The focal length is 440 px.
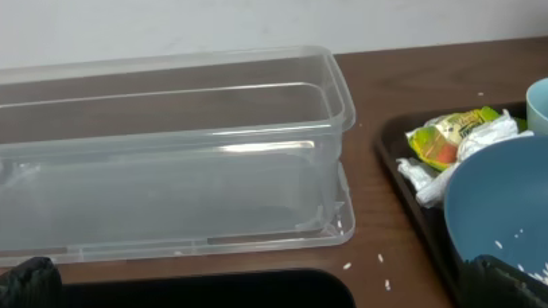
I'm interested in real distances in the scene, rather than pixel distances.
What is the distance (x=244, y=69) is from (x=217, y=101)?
0.039 metres

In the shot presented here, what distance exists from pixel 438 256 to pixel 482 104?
0.245m

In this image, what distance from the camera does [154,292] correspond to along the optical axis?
26.0 cm

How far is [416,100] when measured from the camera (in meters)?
0.493

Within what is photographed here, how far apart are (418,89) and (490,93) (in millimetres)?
78

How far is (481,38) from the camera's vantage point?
0.621 m

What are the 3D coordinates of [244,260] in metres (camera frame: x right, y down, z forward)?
(-0.022, 0.075, 0.316)

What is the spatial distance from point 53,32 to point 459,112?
1.673 ft

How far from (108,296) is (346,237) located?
6.54 inches

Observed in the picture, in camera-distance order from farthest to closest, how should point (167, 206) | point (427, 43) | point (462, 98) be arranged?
point (427, 43) → point (462, 98) → point (167, 206)

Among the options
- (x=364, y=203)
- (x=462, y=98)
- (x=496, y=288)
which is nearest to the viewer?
(x=496, y=288)

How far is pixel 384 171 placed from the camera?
394 millimetres

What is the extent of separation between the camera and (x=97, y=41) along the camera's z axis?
0.573m

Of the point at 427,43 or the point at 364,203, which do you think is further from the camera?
the point at 427,43

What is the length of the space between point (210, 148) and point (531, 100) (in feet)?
0.943

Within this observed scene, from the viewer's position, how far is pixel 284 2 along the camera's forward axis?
567 millimetres

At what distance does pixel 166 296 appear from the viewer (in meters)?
0.262

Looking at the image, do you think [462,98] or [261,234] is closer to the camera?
[261,234]

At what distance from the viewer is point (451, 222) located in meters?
0.281

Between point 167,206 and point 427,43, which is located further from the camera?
point 427,43

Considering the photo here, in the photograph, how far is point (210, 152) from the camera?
0.277 meters

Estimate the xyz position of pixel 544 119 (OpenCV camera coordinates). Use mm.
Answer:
(212, -28, 347)

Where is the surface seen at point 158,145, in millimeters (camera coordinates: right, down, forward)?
(-71, -5, 267)
